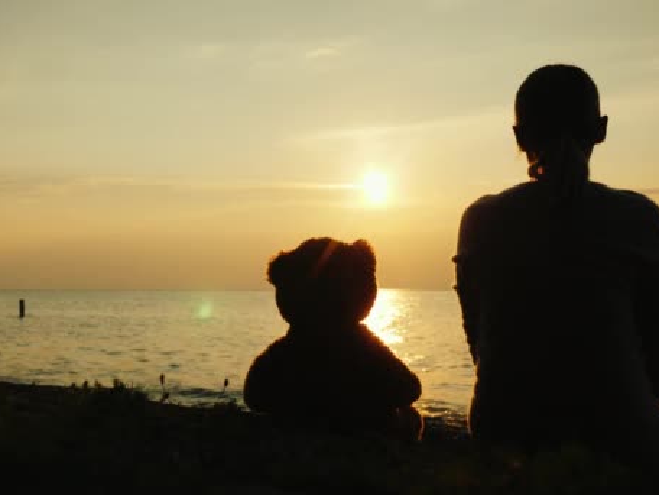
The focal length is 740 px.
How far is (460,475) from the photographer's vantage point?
280cm

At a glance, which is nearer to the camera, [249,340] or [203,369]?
[203,369]

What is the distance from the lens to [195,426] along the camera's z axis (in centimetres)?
445

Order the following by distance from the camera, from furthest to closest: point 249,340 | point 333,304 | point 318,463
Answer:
1. point 249,340
2. point 333,304
3. point 318,463

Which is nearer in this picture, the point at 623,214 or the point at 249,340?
the point at 623,214

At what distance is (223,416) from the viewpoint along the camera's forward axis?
4.71 metres

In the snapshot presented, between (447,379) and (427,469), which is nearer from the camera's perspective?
(427,469)

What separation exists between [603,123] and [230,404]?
3010mm

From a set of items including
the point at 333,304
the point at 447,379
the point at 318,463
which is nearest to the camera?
the point at 318,463

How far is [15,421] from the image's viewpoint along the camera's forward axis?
322cm

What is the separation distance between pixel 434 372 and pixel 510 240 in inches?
822

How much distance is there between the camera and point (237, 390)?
17276mm

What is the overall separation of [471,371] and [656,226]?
21501 millimetres

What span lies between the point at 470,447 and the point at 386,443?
2.77ft

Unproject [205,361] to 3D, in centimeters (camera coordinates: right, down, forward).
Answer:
(-432, 397, 2554)

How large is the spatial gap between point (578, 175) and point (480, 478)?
1.28 m

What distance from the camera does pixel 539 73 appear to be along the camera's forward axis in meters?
3.38

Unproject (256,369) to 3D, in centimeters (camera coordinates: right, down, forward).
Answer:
(-50, 84, 503)

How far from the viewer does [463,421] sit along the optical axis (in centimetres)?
1269

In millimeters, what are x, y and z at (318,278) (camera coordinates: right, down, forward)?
(-74, 211, 4983)

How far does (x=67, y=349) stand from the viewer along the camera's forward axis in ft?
96.5

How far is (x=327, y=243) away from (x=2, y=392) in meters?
2.29

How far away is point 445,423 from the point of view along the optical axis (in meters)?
12.2
